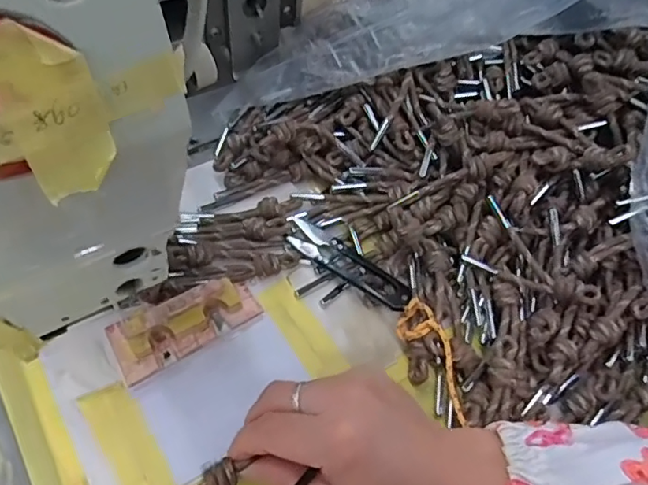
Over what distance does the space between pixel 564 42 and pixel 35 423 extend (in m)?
0.422

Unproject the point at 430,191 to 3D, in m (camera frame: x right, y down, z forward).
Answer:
(0.071, -0.034, 0.365)

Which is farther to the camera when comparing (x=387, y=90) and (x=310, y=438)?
(x=387, y=90)

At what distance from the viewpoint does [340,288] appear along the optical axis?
36.5 centimetres

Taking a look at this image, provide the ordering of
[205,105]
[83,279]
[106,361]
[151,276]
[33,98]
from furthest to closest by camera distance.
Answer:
[205,105], [106,361], [151,276], [83,279], [33,98]

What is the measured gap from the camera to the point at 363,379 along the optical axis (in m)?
0.278

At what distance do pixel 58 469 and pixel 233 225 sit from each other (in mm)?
174

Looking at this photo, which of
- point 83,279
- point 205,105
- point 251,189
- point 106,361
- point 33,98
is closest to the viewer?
point 33,98

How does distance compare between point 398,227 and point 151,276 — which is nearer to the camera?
point 151,276

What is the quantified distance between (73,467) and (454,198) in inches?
10.85

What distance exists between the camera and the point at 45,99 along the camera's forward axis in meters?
0.148

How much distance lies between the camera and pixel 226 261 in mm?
362

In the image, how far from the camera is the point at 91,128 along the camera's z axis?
0.162 m

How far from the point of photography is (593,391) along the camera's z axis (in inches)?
12.76

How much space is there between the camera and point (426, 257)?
1.188 ft

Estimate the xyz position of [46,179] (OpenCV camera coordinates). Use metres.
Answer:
(-0.082, -0.019, 0.163)

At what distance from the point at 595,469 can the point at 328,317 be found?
0.544 feet

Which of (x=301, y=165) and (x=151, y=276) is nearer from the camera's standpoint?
(x=151, y=276)

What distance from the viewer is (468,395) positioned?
31.9cm

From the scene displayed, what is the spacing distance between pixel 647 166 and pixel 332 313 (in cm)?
23.0

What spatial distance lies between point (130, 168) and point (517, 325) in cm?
25.0

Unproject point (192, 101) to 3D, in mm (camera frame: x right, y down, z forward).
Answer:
(-105, -113, 442)

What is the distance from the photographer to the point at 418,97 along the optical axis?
0.420 m
